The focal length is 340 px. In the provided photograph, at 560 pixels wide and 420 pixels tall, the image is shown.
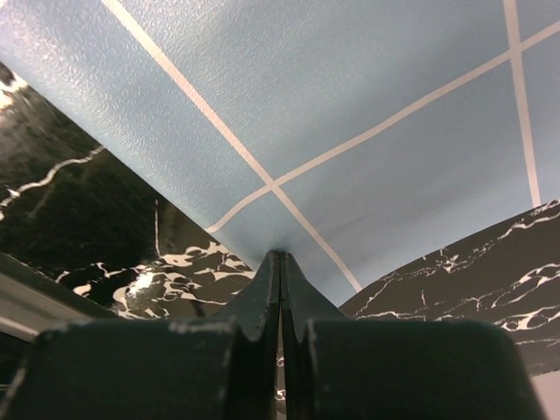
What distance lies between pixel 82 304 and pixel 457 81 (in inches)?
7.46

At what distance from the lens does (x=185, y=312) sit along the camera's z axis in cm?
17.7

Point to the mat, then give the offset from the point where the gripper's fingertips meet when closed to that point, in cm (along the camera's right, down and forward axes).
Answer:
(350,96), offset (2.2, -5.4, -4.7)

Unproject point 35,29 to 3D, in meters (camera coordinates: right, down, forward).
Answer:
(-0.060, -0.045, 0.083)

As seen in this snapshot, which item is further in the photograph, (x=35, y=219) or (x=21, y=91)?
(x=35, y=219)

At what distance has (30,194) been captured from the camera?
11.8cm

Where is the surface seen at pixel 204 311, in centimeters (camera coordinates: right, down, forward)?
(-4.1, 5.0, 17.7)

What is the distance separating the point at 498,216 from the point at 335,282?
76mm

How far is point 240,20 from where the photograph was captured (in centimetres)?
8.6

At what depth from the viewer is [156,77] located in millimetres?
93

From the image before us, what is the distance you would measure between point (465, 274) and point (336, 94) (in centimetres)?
12.4

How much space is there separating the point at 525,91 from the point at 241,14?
90mm

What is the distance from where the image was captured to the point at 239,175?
0.118m

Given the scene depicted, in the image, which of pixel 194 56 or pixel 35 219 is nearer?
pixel 194 56

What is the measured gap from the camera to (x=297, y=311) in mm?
83

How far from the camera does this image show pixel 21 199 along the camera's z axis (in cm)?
11.8

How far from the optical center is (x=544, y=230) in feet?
0.508

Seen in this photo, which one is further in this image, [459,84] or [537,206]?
[537,206]
